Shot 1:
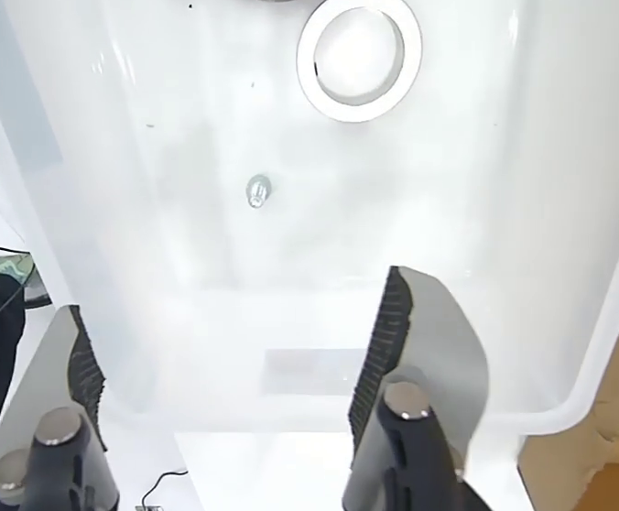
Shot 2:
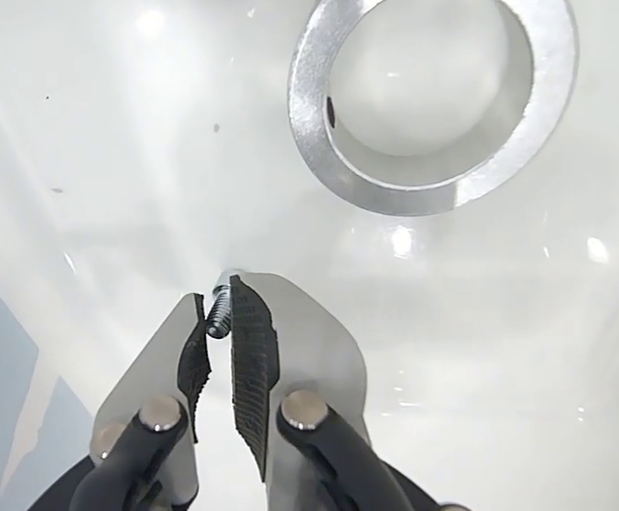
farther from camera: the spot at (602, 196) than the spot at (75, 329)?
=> no
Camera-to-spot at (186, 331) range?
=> 106 mm
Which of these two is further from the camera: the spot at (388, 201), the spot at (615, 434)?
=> the spot at (615, 434)
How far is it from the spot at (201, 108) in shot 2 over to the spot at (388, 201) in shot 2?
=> 49 mm
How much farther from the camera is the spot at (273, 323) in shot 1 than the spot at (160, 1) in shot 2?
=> 180 mm
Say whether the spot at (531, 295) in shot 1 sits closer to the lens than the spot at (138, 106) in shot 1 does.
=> no
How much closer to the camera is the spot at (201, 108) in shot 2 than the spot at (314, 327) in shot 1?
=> 167 mm
